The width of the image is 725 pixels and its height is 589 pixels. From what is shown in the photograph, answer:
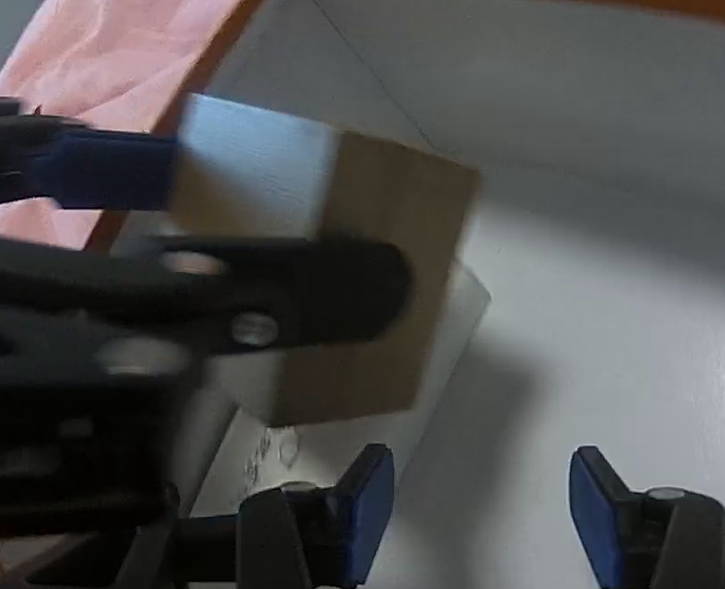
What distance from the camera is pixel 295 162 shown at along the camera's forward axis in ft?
0.49

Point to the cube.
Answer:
(396, 237)

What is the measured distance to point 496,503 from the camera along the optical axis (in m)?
0.23

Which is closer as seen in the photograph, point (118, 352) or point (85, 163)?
point (118, 352)

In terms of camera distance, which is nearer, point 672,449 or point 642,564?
point 642,564

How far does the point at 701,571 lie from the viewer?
0.07 m

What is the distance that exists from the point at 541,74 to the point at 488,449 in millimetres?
132

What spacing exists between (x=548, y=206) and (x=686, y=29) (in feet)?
0.40

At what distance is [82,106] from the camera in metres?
0.40

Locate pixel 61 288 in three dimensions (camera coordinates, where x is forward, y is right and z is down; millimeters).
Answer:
(80, -39, -1)

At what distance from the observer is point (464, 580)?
0.22 m

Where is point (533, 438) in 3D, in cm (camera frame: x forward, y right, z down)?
(22.8, 6.0, 5.1)

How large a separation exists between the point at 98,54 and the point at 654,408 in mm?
402

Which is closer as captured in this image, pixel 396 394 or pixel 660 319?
pixel 396 394

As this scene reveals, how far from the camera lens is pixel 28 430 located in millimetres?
69

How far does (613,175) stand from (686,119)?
59 millimetres

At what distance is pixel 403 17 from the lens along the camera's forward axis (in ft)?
0.68

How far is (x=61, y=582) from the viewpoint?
0.250 feet
